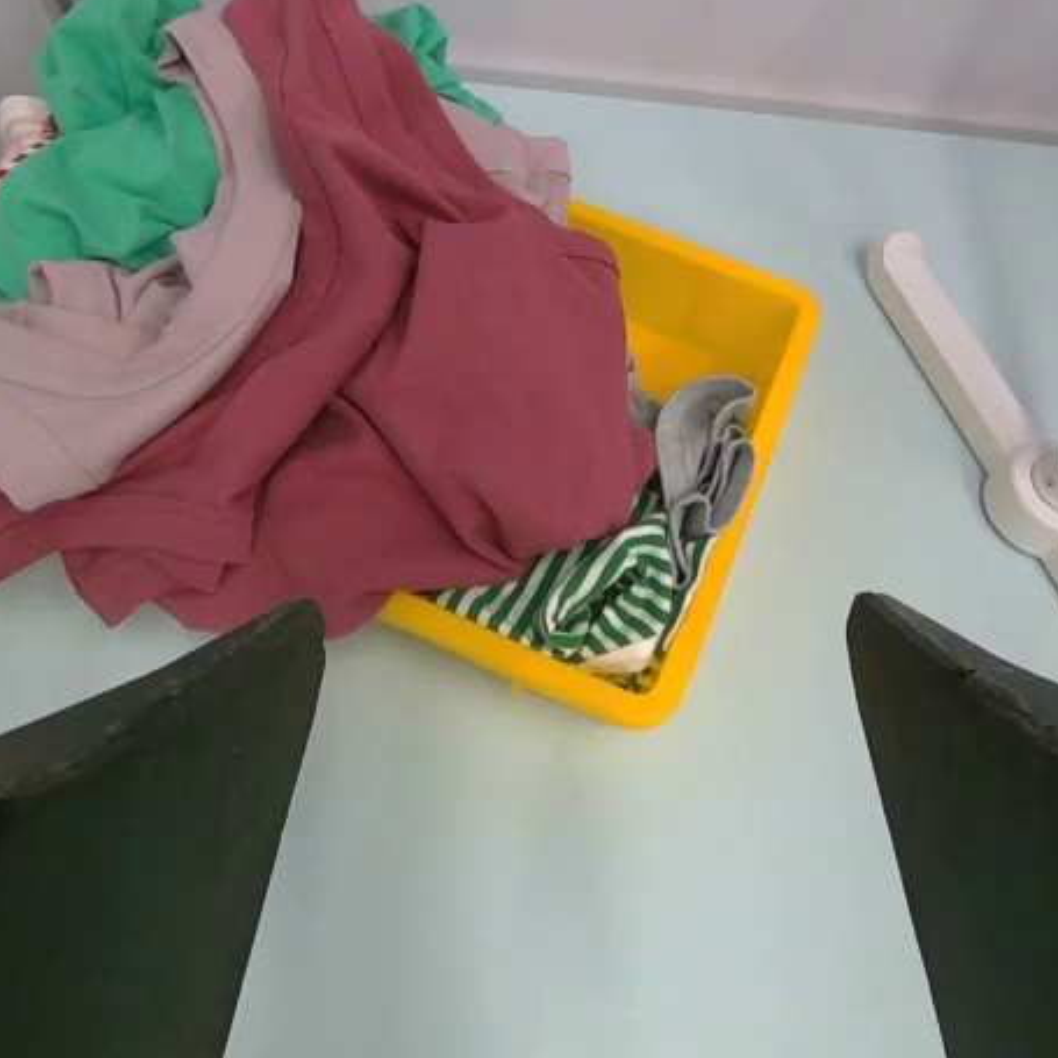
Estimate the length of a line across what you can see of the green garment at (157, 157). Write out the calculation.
Real size ≈ 8.0 cm
Edges: (56, 120), (220, 181)
Size in pixels = √((220 − 56)² + (181 − 120)²) = 175 px
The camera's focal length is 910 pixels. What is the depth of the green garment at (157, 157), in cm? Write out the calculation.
Distance = focal length × real size / size in pixels = 910 × 8.0 / 175 = 41.6 cm
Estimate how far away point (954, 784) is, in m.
0.107
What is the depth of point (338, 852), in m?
0.368
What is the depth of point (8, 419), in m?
0.322
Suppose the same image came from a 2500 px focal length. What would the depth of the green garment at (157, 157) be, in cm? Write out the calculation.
Distance = focal length × real size / size in pixels = 2500 × 8.0 / 175 = 114.3 cm
